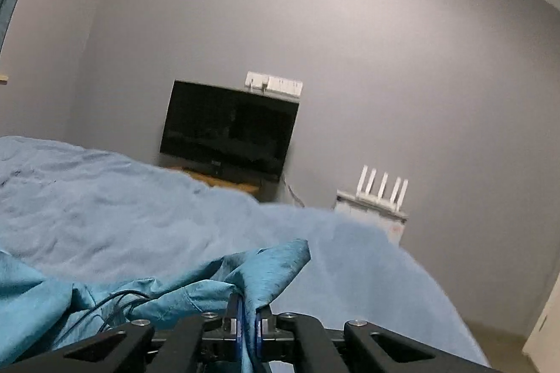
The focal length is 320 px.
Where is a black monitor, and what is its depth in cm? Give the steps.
Pixel: (218, 127)
Edge pixels: (219, 168), (237, 90)
Apparent size = √((237 − 219)² + (168 − 90)²) = 80 px
Real size ≈ 47.3 cm
Distance from the camera = focal length × real size / apparent size = 320 × 47.3 / 80 = 189.2 cm
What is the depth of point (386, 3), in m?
1.499
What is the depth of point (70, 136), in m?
2.285
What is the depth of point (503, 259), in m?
1.565
